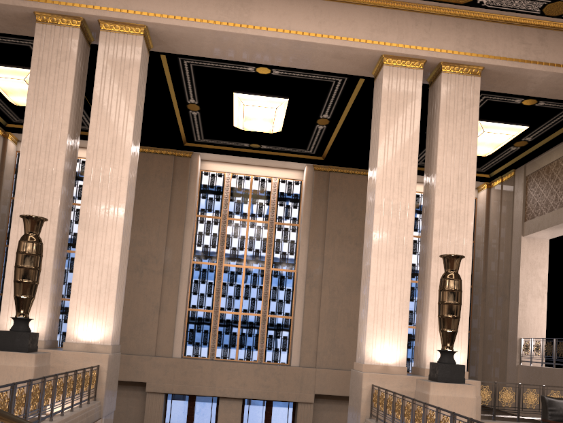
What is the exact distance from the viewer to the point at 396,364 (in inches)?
378

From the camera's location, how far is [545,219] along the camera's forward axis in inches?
559

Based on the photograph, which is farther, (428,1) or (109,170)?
(428,1)

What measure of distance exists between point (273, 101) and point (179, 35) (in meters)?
3.05

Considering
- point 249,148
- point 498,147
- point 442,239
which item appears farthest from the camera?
point 249,148

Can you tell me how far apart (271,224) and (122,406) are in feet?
21.4

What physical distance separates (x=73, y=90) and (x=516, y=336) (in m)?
11.5

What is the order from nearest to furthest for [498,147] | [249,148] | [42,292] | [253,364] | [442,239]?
[42,292], [442,239], [498,147], [253,364], [249,148]

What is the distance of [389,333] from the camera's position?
9.68 meters

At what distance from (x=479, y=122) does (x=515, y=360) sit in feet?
19.5

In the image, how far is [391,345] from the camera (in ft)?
31.6

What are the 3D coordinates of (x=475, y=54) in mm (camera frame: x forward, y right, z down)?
(10601, 3334, -2671)

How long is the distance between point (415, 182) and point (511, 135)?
457 centimetres

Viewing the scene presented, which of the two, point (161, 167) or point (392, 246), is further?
point (161, 167)

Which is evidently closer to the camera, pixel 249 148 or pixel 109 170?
pixel 109 170

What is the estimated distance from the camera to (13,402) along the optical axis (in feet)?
17.9

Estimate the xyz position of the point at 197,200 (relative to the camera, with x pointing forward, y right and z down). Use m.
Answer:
(17.35, -2.40, -0.29)

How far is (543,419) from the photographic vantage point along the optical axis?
8.63 meters

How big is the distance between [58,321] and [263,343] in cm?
769

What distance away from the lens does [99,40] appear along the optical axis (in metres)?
10.3

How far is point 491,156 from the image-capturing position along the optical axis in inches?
617

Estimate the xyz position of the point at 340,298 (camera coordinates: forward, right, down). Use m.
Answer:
(16.45, 1.63, 2.39)

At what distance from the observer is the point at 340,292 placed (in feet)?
54.1
